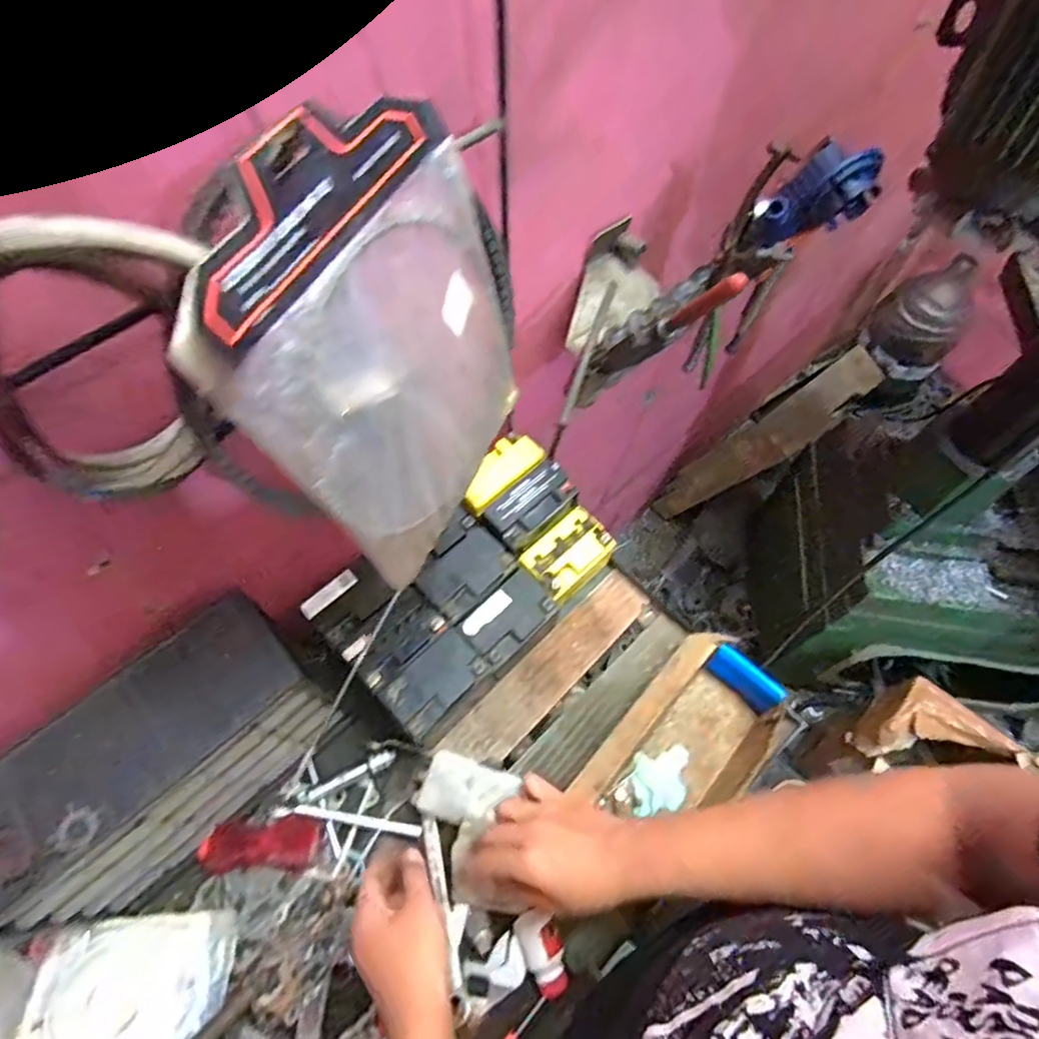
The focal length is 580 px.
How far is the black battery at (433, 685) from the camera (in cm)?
66.7
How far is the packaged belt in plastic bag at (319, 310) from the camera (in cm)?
35.7
